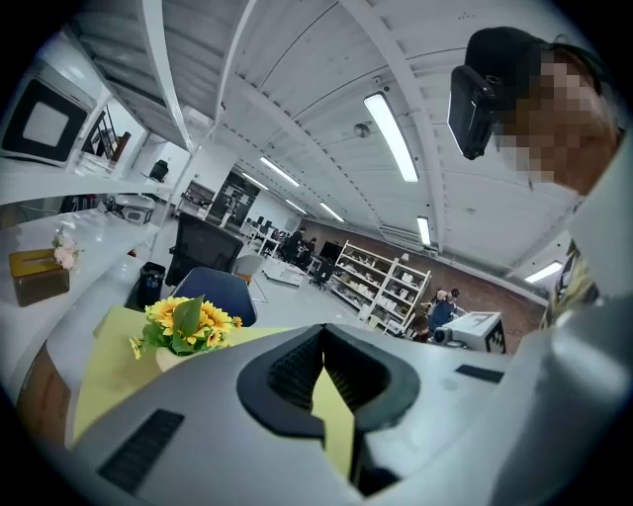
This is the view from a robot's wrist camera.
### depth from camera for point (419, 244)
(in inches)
About 154.3 in.

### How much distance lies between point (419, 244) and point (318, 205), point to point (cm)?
About 342.6 cm.

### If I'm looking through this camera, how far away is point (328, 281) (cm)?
About 522.8 cm.

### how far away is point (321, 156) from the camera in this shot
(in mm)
About 2682 mm.

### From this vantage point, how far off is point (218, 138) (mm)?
About 3484 mm.

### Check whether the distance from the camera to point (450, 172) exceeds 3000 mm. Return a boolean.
False

